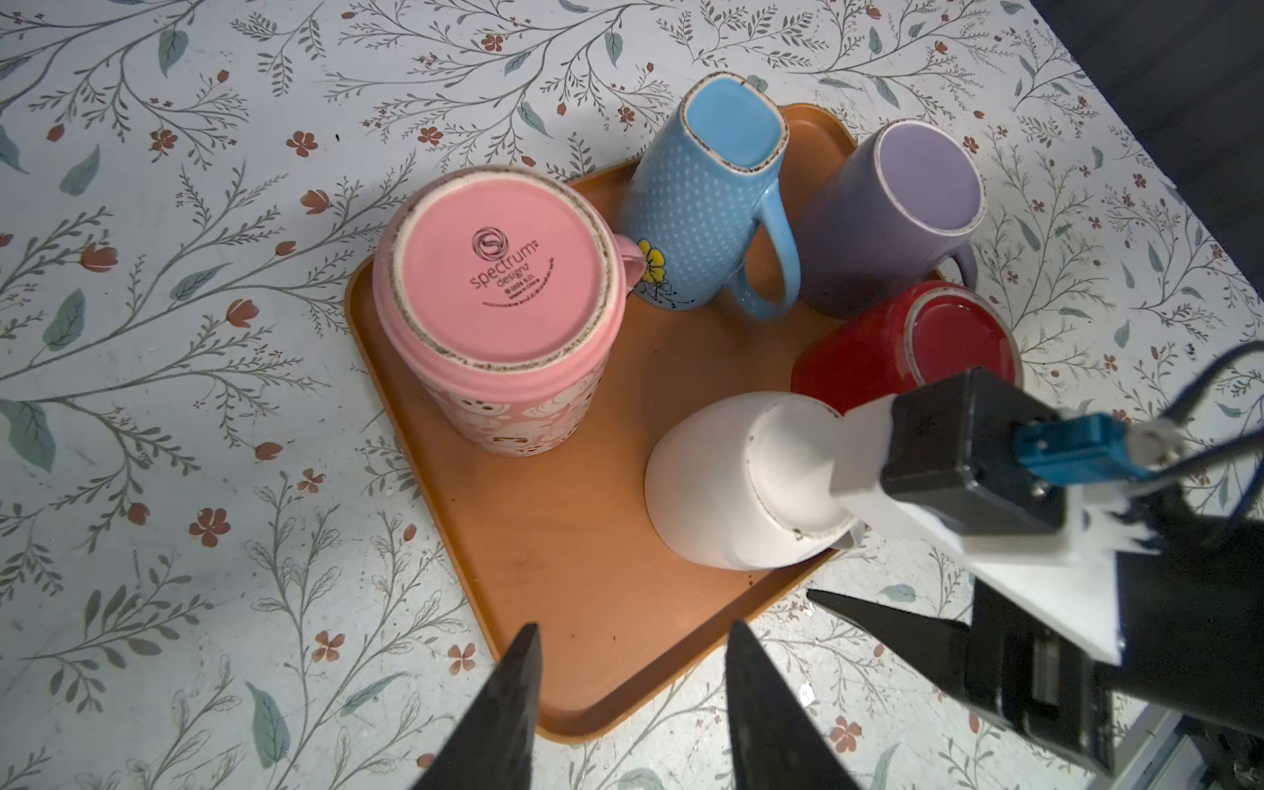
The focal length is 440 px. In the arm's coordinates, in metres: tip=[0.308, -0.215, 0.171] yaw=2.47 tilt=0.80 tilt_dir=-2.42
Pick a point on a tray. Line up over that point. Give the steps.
Tray: at (573, 566)
Where the gripper would land: (576, 590)
Offset right in the image ≈ -0.003 m
Offset up in the image ≈ 0.012 m
Image right, in the arm's axes = (cos(yaw), sin(yaw)) = (cos(2.47), sin(2.47)) = (-0.783, 0.622)
Image up, in the arm's axes = (-sin(yaw), cos(yaw)) = (-0.622, -0.783)
Move = offset right × image right + offset up × image up = -0.003 × (-0.783, 0.622) + 0.012 × (-0.622, -0.783) = (-0.005, -0.011) m
Goal = tip + move = (0.308, -0.215) + (-0.005, -0.011) = (0.303, -0.226) m
Length of the move = √((-0.005)² + (-0.011)²) = 0.012 m
Lined up already (within 0.02 m)? 0.012 < 0.02, so yes
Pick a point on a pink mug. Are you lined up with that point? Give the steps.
Pink mug: at (507, 275)
Where the gripper would land: (576, 590)
Offset right in the image ≈ -0.036 m
Offset up in the image ≈ 0.105 m
Image right, in the arm's axes = (cos(yaw), sin(yaw)) = (cos(2.47), sin(2.47)) = (-0.783, 0.622)
Image up, in the arm's axes = (-sin(yaw), cos(yaw)) = (-0.622, -0.783)
Move = offset right × image right + offset up × image up = -0.036 × (-0.783, 0.622) + 0.105 × (-0.622, -0.783) = (-0.037, -0.105) m
Goal = tip + move = (0.308, -0.215) + (-0.037, -0.105) = (0.271, -0.320) m
Length of the move = √((-0.037)² + (-0.105)²) = 0.111 m
Lined up (within 0.02 m)? 0.111 ≥ 0.02, so no
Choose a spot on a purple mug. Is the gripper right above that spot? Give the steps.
Purple mug: at (893, 215)
Where the gripper would land: (576, 590)
Offset right in the image ≈ 0.157 m
Offset up in the image ≈ 0.180 m
Image right, in the arm's axes = (cos(yaw), sin(yaw)) = (cos(2.47), sin(2.47)) = (-0.783, 0.622)
Image up, in the arm's axes = (-sin(yaw), cos(yaw)) = (-0.622, -0.783)
Move = offset right × image right + offset up × image up = 0.157 × (-0.783, 0.622) + 0.180 × (-0.622, -0.783) = (-0.235, -0.043) m
Goal = tip + move = (0.308, -0.215) + (-0.235, -0.043) = (0.073, -0.258) m
Length of the move = √((-0.235)² + (-0.043)²) = 0.239 m
Lined up (within 0.02 m)? 0.239 ≥ 0.02, so no
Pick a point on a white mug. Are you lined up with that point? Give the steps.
White mug: at (744, 508)
Where the gripper would land: (576, 590)
Offset right in the image ≈ 0.059 m
Offset up in the image ≈ 0.034 m
Image right, in the arm's axes = (cos(yaw), sin(yaw)) = (cos(2.47), sin(2.47)) = (-0.783, 0.622)
Image up, in the arm's axes = (-sin(yaw), cos(yaw)) = (-0.622, -0.783)
Move = offset right × image right + offset up × image up = 0.059 × (-0.783, 0.622) + 0.034 × (-0.622, -0.783) = (-0.067, 0.010) m
Goal = tip + move = (0.308, -0.215) + (-0.067, 0.010) = (0.241, -0.205) m
Length of the move = √((-0.067)² + 0.010²) = 0.068 m
Lined up (within 0.02 m)? 0.068 ≥ 0.02, so no
